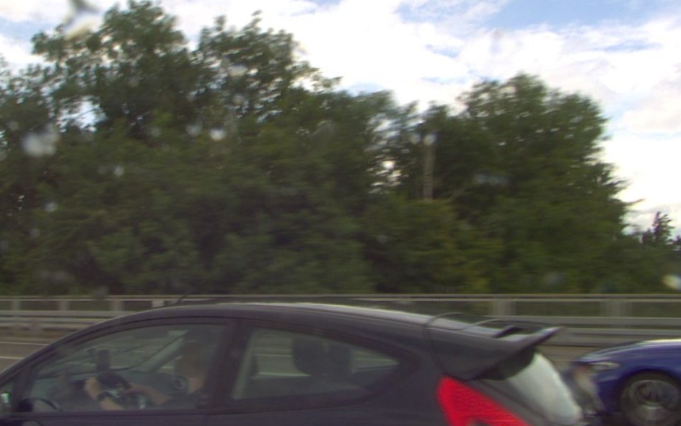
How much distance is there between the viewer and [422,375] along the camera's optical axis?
9.24 ft

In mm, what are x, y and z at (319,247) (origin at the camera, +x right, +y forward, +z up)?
(-717, 23755, -1083)

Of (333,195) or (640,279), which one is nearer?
(333,195)

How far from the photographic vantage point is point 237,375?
2.77m

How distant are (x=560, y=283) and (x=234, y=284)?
1343 centimetres

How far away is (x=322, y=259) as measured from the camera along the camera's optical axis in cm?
2639

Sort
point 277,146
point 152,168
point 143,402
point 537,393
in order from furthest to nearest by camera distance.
1. point 277,146
2. point 152,168
3. point 537,393
4. point 143,402

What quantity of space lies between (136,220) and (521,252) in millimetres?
17385

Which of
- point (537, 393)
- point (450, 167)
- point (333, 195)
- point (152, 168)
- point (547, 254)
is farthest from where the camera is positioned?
point (450, 167)

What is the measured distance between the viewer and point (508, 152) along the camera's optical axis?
139 ft

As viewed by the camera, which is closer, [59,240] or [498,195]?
[59,240]

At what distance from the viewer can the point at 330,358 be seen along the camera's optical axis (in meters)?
4.04

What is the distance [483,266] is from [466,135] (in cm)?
889

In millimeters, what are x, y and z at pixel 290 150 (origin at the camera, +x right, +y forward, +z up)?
(-2114, 29525, 2462)

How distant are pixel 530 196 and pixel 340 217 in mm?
15136

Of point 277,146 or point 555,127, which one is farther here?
point 555,127

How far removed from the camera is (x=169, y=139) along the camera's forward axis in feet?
84.8

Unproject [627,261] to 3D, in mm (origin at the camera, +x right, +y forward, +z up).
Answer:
(15997, 43806, -2834)

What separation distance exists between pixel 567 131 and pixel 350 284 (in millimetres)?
21229

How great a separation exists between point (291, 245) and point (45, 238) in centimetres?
1069

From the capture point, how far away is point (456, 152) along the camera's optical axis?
36.0 m

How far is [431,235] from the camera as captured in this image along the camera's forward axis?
2822 centimetres

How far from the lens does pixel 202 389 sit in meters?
2.77
